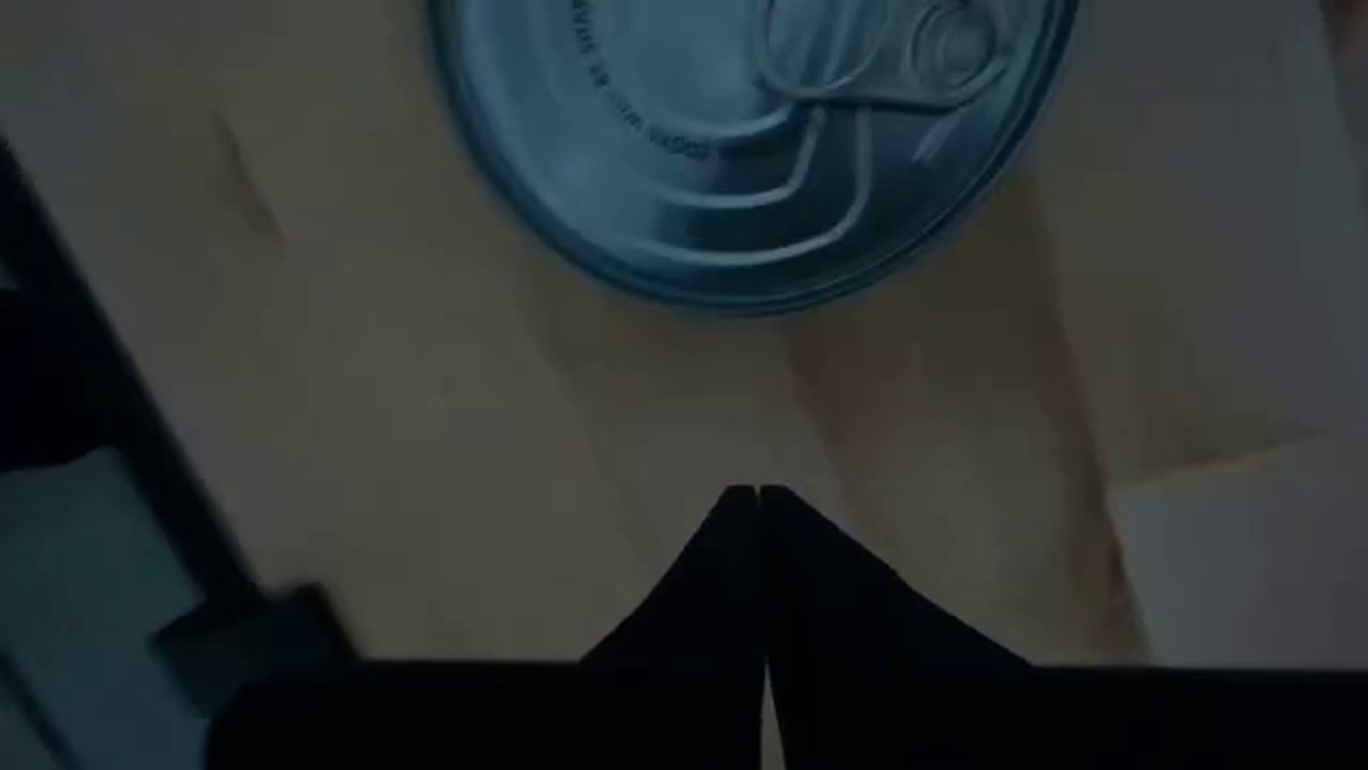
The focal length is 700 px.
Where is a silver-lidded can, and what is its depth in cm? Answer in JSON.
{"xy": [738, 148], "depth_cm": 12.0}
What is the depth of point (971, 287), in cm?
12.0
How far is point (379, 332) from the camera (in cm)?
14.6
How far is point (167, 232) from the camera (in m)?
0.151
